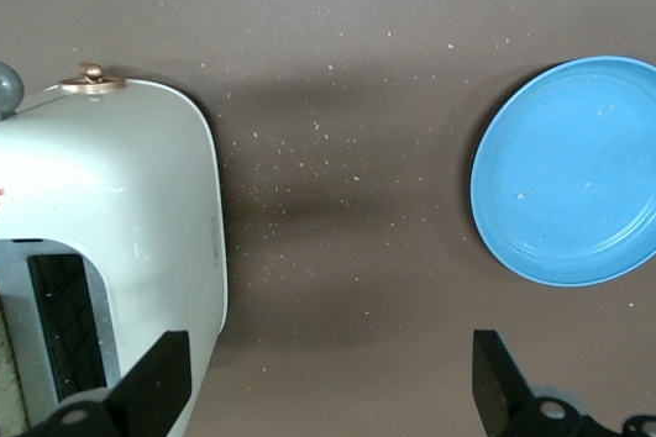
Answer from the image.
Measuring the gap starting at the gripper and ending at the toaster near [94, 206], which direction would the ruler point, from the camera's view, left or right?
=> left
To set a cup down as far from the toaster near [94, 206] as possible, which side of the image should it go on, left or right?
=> right
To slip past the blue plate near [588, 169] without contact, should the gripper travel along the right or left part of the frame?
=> left
